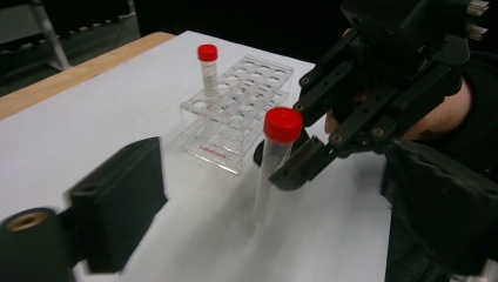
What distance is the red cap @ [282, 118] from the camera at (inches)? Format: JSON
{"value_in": 5.5}
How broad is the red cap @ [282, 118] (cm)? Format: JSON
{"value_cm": 2.1}
